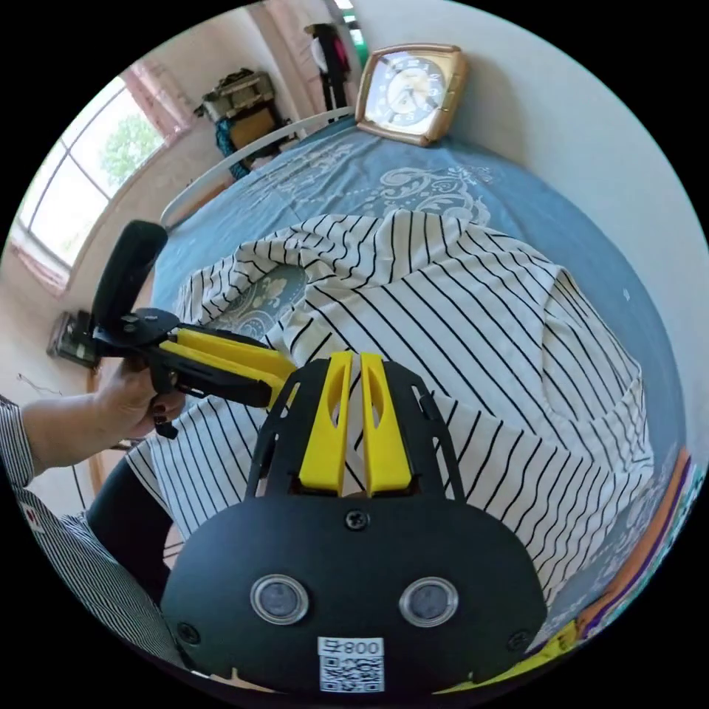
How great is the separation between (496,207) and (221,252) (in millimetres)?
718

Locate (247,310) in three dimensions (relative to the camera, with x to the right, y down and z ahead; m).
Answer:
(-0.222, -0.104, 0.376)

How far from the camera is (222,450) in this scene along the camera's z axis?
30.4cm

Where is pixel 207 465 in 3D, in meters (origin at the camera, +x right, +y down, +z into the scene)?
(-0.282, 0.192, 0.300)

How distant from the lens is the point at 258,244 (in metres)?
0.347

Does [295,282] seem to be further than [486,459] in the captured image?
Yes

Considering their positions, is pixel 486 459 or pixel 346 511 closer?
pixel 346 511

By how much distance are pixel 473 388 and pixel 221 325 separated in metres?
0.479

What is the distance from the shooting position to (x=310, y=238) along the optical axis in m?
0.363

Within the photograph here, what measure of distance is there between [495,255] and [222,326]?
0.548 metres

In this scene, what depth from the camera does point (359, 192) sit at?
423 mm

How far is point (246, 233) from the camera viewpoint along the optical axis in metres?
0.475

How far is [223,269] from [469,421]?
0.593 metres

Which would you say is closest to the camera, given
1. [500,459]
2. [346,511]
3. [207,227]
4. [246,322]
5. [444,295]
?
[346,511]

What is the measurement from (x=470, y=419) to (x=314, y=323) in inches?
10.35

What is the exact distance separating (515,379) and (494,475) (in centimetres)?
13.4

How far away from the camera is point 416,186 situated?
1.288 feet

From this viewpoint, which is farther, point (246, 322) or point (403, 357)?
point (246, 322)

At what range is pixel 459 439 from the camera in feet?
0.794

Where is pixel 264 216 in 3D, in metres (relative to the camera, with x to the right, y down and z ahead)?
(-0.273, -0.425, 0.483)

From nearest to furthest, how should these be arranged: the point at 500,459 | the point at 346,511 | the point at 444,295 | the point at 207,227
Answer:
the point at 346,511 < the point at 500,459 < the point at 444,295 < the point at 207,227

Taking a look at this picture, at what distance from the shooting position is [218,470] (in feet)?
0.964

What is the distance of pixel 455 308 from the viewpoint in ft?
0.942
